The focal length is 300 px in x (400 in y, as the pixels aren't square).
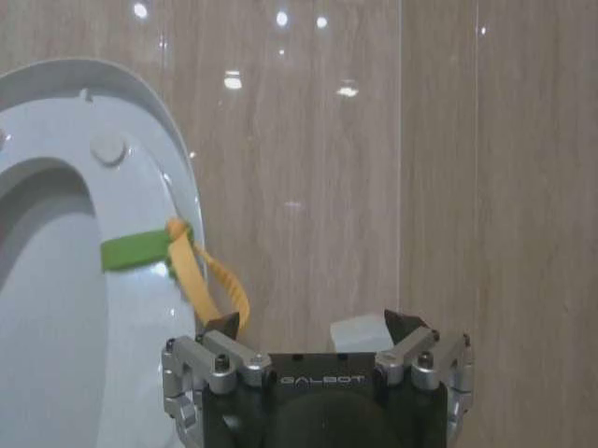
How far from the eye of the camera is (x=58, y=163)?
0.31 metres

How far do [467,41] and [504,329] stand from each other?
29.4cm

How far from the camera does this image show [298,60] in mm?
626

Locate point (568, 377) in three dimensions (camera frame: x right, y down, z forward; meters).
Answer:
(0.229, 0.096, 0.260)

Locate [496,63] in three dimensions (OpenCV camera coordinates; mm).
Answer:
(235, -150, 365)

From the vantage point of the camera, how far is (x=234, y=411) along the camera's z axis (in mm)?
116

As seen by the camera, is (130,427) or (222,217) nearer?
(130,427)

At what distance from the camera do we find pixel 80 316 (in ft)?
1.04

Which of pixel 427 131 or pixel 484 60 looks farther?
pixel 427 131

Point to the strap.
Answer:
(210,281)

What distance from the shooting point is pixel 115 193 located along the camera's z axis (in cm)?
29.6

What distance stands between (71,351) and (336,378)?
0.32m

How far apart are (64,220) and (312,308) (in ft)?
1.38

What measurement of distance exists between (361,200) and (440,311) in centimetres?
23.0

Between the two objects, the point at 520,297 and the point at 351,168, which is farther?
the point at 351,168

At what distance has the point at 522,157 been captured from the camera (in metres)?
0.32

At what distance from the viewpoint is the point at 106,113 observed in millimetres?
333

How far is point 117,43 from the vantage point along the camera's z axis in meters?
0.62
